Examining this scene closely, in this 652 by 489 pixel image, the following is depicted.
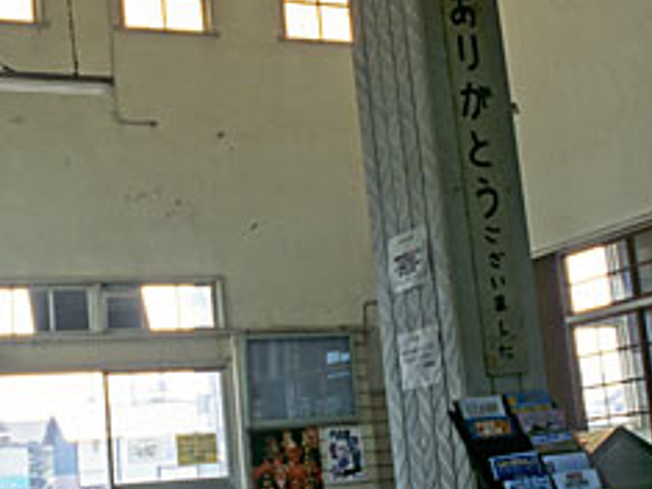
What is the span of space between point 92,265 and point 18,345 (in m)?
1.08

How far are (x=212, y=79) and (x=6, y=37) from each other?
218 centimetres

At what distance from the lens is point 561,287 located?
9739 millimetres

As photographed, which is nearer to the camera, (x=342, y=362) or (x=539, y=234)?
(x=539, y=234)

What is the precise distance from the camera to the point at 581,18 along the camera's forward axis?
9.38 metres

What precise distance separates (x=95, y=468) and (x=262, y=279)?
8.48ft

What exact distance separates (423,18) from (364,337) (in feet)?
22.5

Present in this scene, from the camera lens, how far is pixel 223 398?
435 inches

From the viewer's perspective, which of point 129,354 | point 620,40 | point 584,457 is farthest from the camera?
point 129,354

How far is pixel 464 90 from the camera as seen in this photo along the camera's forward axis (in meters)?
5.25

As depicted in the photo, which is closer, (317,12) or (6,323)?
(6,323)

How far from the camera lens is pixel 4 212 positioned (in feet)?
34.0

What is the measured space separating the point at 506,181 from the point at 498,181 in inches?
1.9

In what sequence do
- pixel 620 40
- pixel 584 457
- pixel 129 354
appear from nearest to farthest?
pixel 584 457 < pixel 620 40 < pixel 129 354

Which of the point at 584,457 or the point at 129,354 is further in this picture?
the point at 129,354

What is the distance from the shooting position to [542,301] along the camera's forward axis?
9820 mm

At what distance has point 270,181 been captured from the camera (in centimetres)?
1162

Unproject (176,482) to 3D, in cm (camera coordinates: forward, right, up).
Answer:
(1065, -150, -236)

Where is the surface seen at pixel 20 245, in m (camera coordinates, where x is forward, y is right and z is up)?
(10.35, -2.98, -0.01)

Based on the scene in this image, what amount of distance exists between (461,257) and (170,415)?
21.0ft

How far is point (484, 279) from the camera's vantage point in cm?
508

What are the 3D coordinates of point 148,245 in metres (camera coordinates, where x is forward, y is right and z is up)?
(10.91, -1.82, -0.02)

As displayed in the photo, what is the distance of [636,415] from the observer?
892 cm
